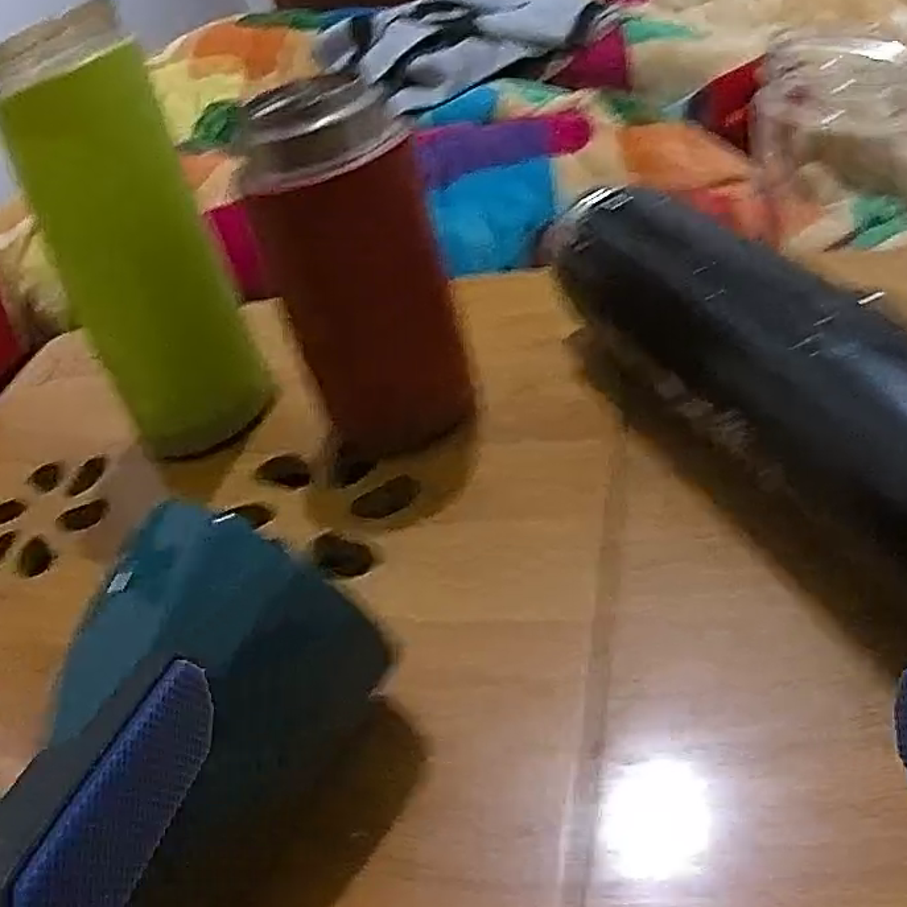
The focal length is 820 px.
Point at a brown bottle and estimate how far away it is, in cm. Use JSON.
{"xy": [334, 192], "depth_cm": 22.7}
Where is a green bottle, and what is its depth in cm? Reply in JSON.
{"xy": [77, 115], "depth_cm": 22.6}
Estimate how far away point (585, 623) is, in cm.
22.2
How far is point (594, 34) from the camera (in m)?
0.762
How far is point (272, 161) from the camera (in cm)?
22.5
